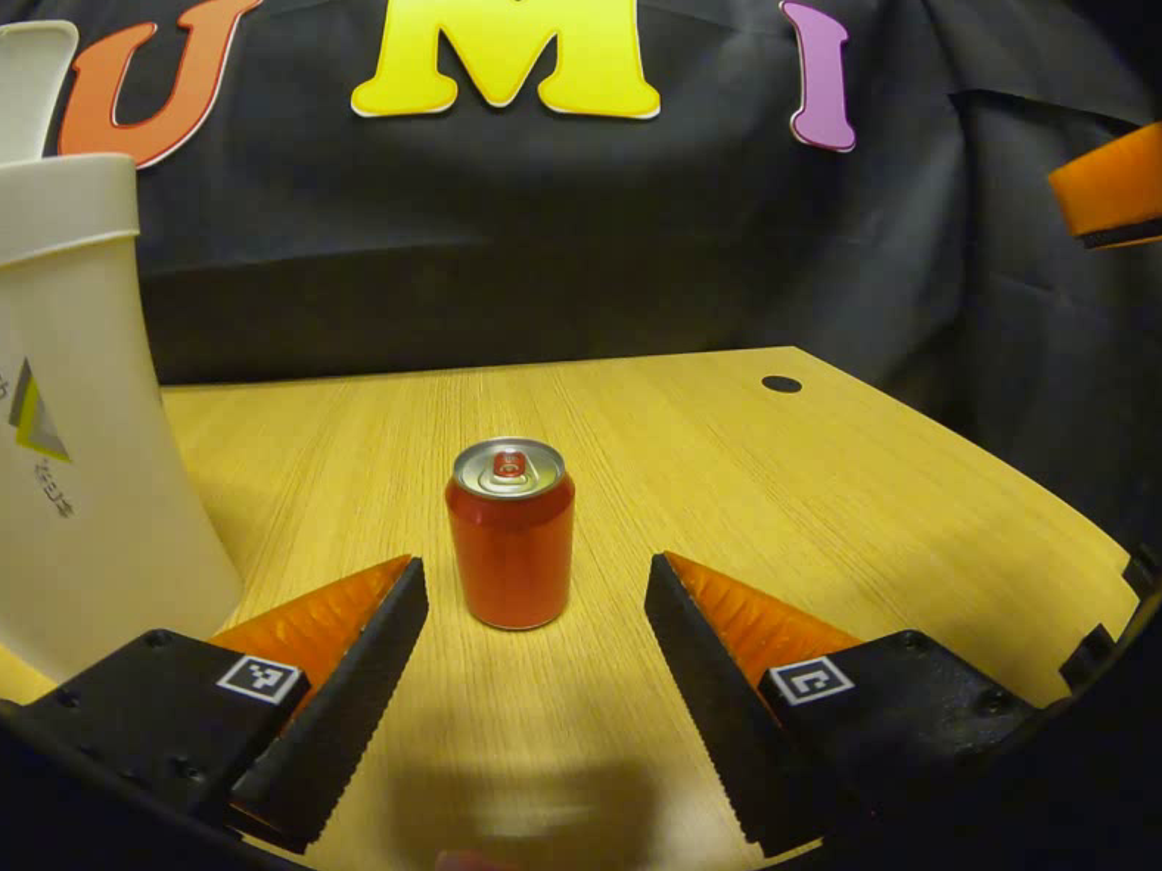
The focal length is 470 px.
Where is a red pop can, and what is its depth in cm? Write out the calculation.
Pixel: (510, 485)
Endpoints: (453, 533), (571, 533)
Apparent size = 571 - 453 = 118 px
True size ≈ 5.4 cm
Distance from the camera = focal length * true size / apparent size = 470 * 5.4 / 118 = 21.5 cm
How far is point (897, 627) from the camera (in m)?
0.194
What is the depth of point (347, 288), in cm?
48.3
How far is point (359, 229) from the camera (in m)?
0.449
